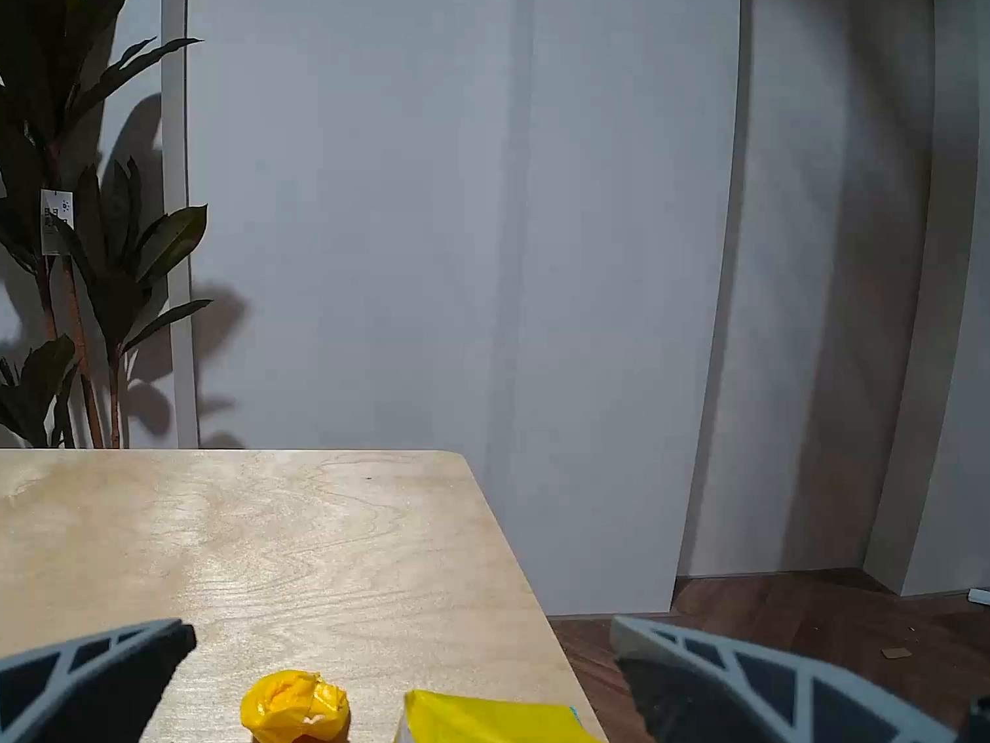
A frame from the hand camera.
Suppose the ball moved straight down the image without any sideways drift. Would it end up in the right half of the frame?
No
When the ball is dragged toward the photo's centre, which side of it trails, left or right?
Left
